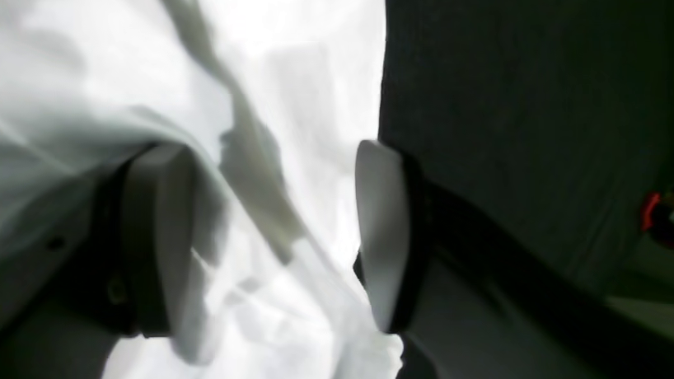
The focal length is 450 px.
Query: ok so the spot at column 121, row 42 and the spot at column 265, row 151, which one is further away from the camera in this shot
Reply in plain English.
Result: Of the spot at column 121, row 42 and the spot at column 265, row 151, the one sitting further away is the spot at column 265, row 151.
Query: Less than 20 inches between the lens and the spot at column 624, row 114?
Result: Yes.
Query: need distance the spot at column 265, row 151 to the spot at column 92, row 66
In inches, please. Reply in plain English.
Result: The vector from the spot at column 265, row 151 to the spot at column 92, row 66 has a length of 1.7 inches.
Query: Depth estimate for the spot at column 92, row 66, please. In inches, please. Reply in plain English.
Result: The range from the camera to the spot at column 92, row 66 is 3.4 inches.
